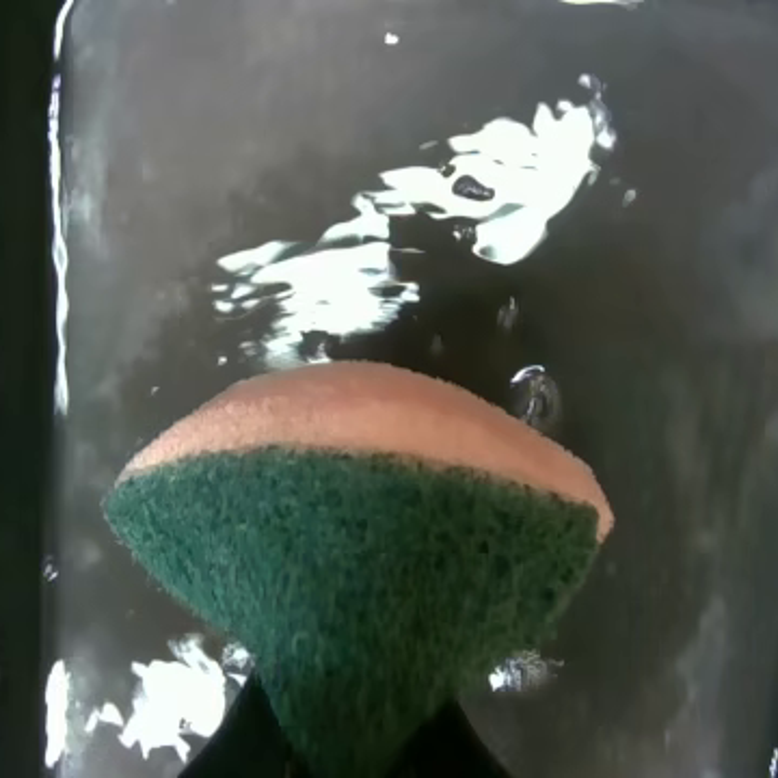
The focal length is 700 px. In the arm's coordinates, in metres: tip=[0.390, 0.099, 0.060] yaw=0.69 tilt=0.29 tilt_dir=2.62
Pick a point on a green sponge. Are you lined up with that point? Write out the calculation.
Green sponge: pixel (381, 565)
Going straight down, the gripper lands at: (375, 493)
Error right in the picture ≈ 0.007 m
Error up in the picture ≈ 0.021 m (measured in the arm's xy plane; from this camera angle, the point appears below the landing spot)
Picture right, in the arm's axes = (cos(yaw), sin(yaw)) = (cos(0.69), sin(0.69)) = (0.771, 0.637)
Picture up, in the arm's axes = (-sin(yaw), cos(yaw)) = (-0.637, 0.771)
Move = error right × picture right + error up × picture up = 0.007 × (0.771, 0.637) + 0.021 × (-0.637, 0.771) = (-0.008, 0.021) m
New position = tip + move = (0.390, 0.099) + (-0.008, 0.021) = (0.382, 0.120) m
Distance to move = √((-0.008)² + 0.021²) = 0.022 m
Lined up (within 0.02 m)? 0.022 ≥ 0.02, so no
